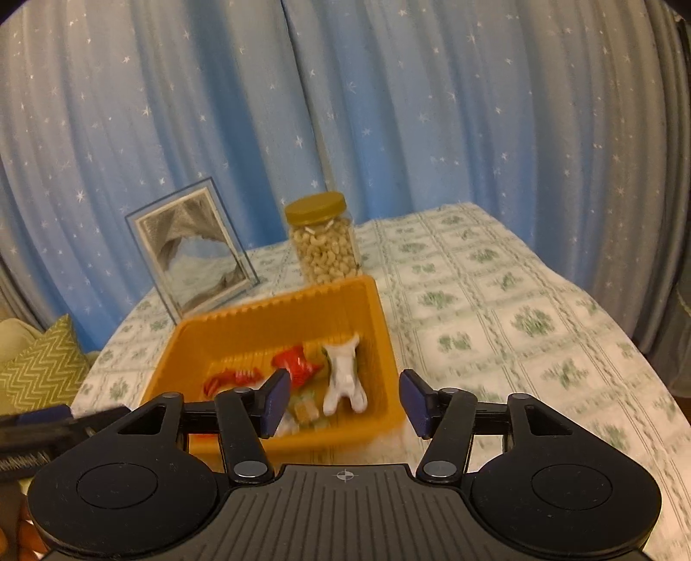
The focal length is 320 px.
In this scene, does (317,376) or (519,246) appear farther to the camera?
(519,246)

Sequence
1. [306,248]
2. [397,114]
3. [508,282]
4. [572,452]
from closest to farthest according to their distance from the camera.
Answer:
[572,452]
[508,282]
[306,248]
[397,114]

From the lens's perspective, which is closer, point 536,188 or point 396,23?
point 396,23

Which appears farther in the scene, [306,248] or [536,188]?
[536,188]

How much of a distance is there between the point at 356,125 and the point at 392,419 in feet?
2.228

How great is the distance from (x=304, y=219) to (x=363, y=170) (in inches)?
14.48

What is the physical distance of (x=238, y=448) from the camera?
0.064 meters

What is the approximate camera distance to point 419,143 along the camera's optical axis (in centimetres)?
67.7

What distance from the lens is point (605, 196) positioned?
0.778 metres

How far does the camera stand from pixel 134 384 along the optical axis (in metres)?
0.418

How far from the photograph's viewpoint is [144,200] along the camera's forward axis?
0.730 metres

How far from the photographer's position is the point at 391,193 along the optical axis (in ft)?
2.521

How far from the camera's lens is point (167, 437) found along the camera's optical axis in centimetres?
6.3

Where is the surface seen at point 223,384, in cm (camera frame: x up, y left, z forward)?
(-10.4, 14.6, 36.2)

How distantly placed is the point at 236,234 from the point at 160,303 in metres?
0.266

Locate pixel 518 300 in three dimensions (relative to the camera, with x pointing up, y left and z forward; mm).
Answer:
(-3, -224, 374)

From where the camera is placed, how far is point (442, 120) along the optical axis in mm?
629

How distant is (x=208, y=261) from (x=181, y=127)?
40.8 cm

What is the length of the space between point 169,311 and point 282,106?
476 millimetres

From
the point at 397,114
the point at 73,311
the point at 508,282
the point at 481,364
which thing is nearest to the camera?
the point at 481,364

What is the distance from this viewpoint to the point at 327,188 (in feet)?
2.374

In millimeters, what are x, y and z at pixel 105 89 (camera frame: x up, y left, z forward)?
(552, 632, 538)

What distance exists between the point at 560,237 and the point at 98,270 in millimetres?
1410
